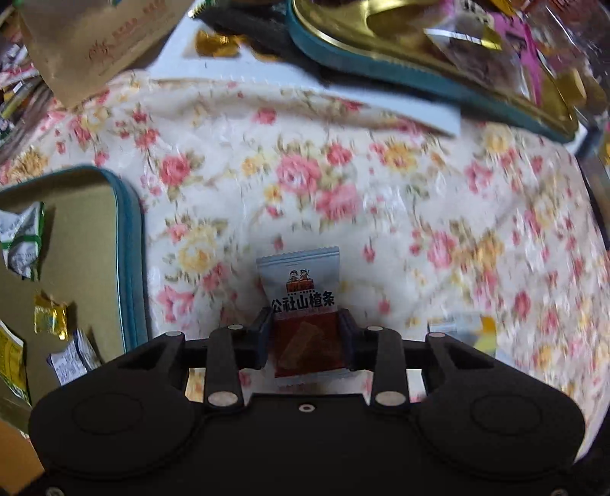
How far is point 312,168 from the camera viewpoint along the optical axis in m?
0.167

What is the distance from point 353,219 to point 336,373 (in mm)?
89

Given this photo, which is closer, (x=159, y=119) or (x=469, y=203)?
(x=159, y=119)

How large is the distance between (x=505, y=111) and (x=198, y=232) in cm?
22.5

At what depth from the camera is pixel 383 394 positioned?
0.062 m

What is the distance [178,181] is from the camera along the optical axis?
0.160m

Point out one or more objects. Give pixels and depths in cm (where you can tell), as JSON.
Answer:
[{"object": "white board", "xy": [381, 103], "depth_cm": 15.7}, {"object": "brown paper bag", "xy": [95, 42]}, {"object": "floral tablecloth", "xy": [343, 183], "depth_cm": 16.6}, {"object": "teal-rimmed gold tray", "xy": [132, 244], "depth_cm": 13.9}]

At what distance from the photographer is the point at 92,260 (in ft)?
0.496

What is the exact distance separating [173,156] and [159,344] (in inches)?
4.95

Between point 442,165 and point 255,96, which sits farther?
point 442,165

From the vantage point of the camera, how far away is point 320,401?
62 mm

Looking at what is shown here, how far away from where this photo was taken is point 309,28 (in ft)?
0.383

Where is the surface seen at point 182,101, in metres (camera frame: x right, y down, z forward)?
(-0.077, -0.090, 0.145)

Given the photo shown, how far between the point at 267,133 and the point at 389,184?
8.2 centimetres

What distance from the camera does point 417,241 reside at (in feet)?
0.554

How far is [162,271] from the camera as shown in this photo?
15.6cm

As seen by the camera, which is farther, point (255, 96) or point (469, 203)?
point (469, 203)

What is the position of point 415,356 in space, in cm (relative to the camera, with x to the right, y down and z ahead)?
(3.7, 3.7, 8.8)
